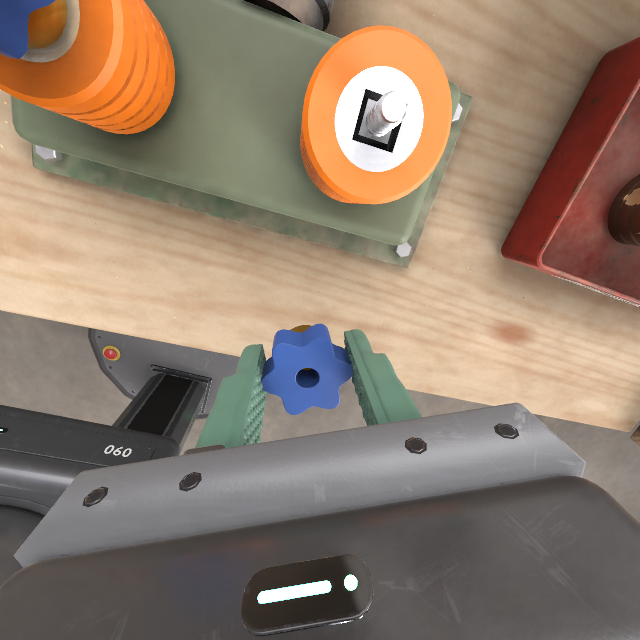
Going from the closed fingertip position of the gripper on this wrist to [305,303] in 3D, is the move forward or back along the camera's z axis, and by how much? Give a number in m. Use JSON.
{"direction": "forward", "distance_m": 0.099}

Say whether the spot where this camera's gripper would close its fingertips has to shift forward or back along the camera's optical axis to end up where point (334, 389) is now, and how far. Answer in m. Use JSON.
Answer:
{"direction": "back", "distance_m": 0.020}

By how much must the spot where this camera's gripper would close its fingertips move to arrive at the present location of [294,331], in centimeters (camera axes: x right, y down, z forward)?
(-0.6, -1.2, -0.4)

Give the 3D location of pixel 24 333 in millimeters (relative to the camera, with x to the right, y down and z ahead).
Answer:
(-1067, 49, 1083)

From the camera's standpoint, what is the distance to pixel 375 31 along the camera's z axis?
0.338 ft

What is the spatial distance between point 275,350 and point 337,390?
0.118 ft

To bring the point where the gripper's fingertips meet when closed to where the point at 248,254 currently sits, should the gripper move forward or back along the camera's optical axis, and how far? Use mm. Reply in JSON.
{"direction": "forward", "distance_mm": 80}

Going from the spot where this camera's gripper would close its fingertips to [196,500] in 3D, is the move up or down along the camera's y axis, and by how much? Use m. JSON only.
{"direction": "down", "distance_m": 0.019}

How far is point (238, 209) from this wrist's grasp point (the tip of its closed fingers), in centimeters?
12.8

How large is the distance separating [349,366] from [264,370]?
0.041 meters

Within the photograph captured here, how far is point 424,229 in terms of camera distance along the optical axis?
24.6 centimetres

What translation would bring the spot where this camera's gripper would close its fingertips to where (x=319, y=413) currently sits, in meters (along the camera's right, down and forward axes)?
(0.005, 0.393, 1.155)

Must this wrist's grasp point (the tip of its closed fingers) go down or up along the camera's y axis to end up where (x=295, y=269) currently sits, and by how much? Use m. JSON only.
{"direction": "up", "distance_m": 0.060}

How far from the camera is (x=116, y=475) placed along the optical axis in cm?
7.0

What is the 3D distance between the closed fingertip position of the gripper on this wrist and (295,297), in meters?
0.104

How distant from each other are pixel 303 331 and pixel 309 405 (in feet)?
0.122

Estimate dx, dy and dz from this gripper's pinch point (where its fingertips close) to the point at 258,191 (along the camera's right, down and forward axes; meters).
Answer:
(-0.027, -0.091, 0.007)

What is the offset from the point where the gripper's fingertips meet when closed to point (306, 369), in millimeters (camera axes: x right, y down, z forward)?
(1, 8, -6)

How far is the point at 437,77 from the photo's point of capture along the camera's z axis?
0.109 meters

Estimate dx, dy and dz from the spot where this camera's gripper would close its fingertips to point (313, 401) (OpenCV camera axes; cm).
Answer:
(0.5, 2.1, -1.8)
